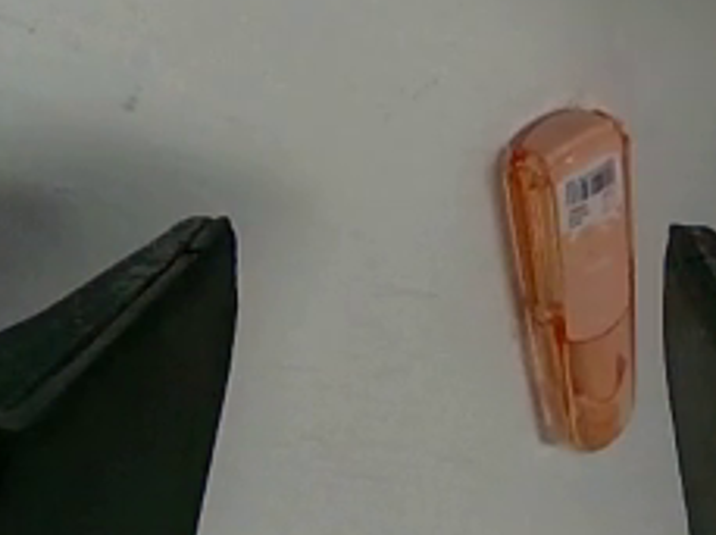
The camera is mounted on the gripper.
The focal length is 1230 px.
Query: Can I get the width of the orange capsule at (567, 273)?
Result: The orange capsule at (567, 273): about 1.0 inches.
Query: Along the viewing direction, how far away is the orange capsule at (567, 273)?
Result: Close to 10.0 inches.
